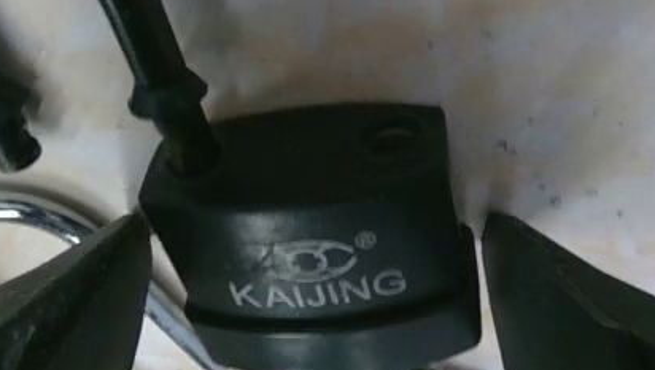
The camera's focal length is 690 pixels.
Point (380, 340) — depth? Tell me briefly.
12.3 centimeters, roughly.
Does point (498, 94) or point (153, 331) sit farther from the camera? Answer in a sentence.
Point (153, 331) is further.
I want to know how far point (593, 23) is from the camera. Tell me briefly.
Estimated at 11.3 centimeters.
Quick one: depth of point (420, 221)? Answer in a sentence.
It's 11.3 centimeters away.
